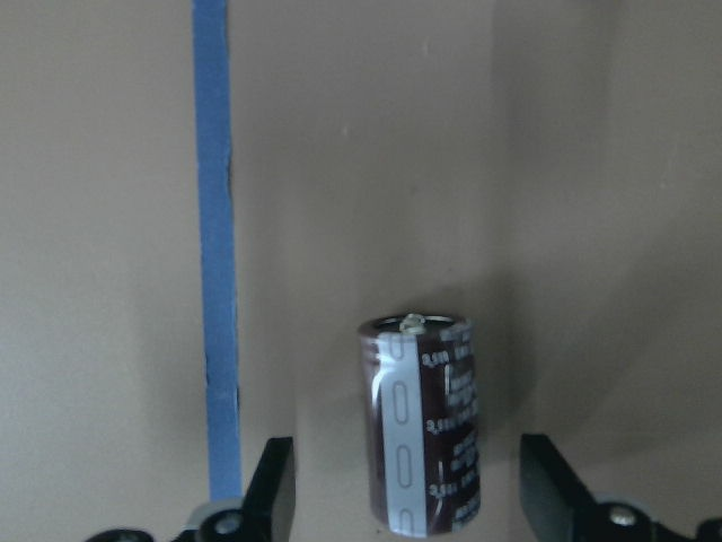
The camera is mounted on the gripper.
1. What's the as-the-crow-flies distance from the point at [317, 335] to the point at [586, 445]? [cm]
About 8.7 cm, straight-line.
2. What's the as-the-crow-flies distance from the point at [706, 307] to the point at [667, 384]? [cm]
About 2.5 cm, straight-line.
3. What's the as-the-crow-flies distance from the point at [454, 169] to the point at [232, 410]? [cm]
About 9.7 cm, straight-line.
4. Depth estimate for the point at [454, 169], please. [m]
Depth: 0.149 m.
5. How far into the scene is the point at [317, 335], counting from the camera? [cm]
15.5 cm, roughly.
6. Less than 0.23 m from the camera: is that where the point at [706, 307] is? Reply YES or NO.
YES.
